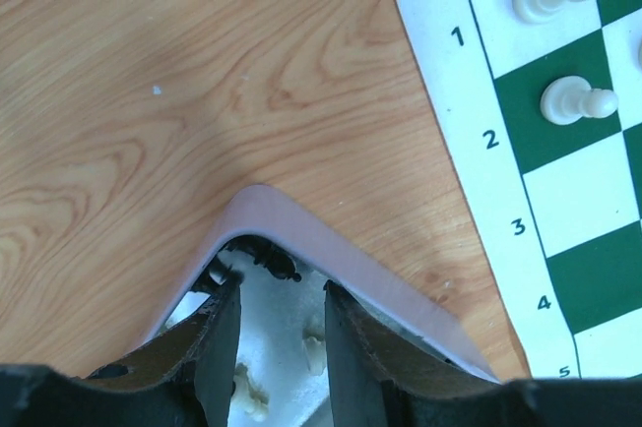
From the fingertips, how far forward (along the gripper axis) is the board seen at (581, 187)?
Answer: 3.5 centimetres
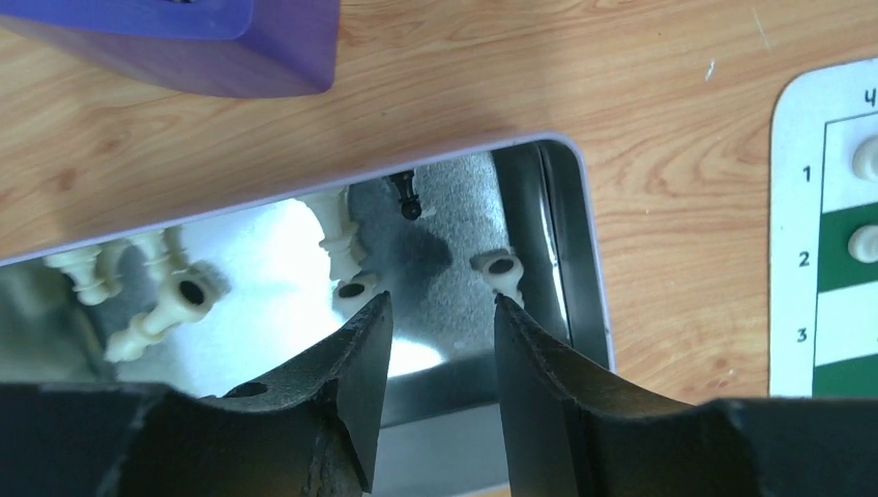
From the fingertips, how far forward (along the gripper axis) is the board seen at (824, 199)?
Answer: 5.4 centimetres
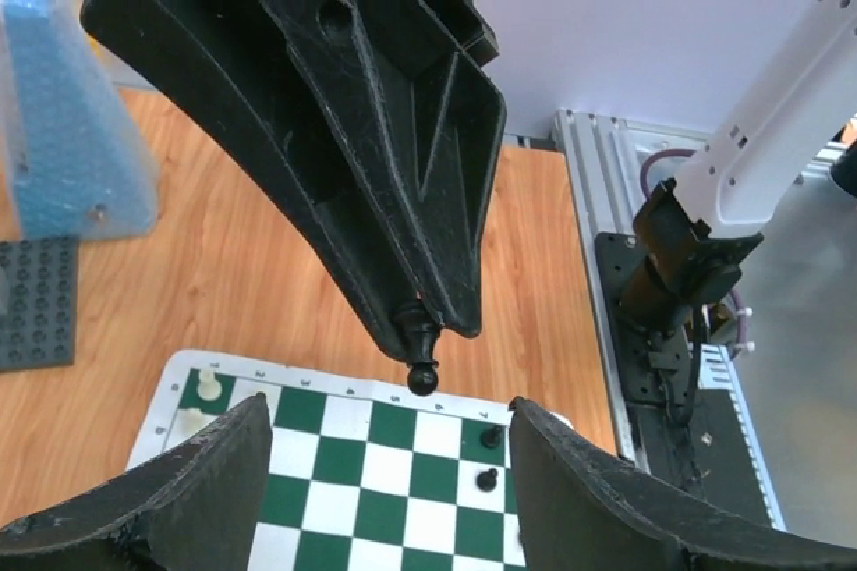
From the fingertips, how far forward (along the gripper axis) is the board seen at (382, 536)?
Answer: 8.1 centimetres
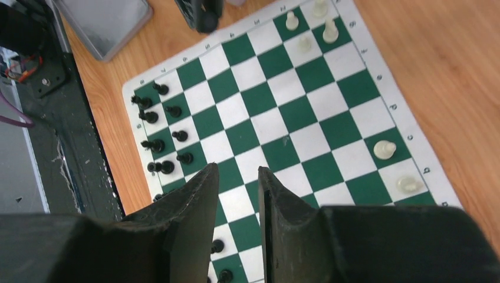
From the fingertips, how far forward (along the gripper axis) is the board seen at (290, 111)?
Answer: 14.2 centimetres
